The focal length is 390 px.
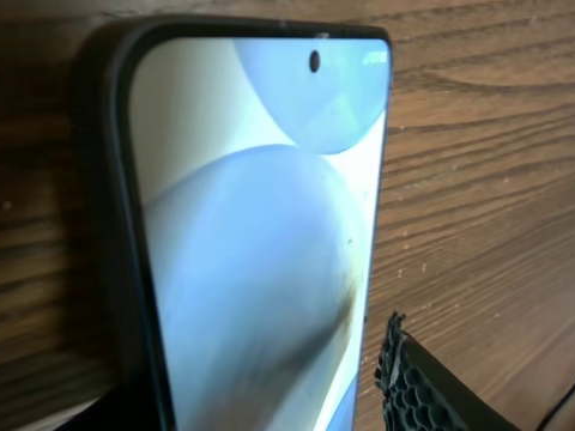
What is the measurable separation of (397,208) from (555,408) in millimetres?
313

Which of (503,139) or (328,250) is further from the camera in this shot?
(503,139)

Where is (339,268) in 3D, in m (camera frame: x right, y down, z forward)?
(0.013, 0.013, 0.097)

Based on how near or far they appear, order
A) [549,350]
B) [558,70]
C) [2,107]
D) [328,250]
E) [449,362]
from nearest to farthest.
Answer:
[2,107] < [328,250] < [558,70] < [449,362] < [549,350]

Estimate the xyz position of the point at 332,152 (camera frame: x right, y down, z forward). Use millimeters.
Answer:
(9, -13, 83)

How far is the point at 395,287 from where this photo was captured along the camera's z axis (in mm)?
136

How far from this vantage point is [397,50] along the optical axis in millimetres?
100

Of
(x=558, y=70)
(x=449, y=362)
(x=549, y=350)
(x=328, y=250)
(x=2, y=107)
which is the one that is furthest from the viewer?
(x=549, y=350)

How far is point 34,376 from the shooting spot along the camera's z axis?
0.249ft

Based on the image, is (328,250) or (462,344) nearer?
(328,250)

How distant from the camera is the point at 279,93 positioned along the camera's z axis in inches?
2.73

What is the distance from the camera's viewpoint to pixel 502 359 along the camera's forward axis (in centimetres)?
21.7

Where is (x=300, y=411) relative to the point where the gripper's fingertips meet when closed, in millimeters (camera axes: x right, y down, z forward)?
(8, 18, 9)

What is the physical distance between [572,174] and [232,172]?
182mm

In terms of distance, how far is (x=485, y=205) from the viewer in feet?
0.493

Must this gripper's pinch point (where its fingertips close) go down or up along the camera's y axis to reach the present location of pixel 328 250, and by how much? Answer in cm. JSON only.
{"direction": "up", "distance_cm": 2.6}

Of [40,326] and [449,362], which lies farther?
[449,362]

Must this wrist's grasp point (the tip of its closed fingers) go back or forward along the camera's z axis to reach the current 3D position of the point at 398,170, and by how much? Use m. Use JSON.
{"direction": "forward", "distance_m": 0.021}

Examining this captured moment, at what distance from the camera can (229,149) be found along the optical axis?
6.6 centimetres

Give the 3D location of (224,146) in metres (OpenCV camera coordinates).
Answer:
(-0.011, -0.012, 0.065)

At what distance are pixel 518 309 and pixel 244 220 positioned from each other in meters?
0.189

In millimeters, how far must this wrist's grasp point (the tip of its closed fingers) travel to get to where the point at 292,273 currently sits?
24

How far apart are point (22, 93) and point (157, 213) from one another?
0.094ft

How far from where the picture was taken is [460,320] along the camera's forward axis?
0.172m

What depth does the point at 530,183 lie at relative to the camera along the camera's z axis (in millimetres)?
164
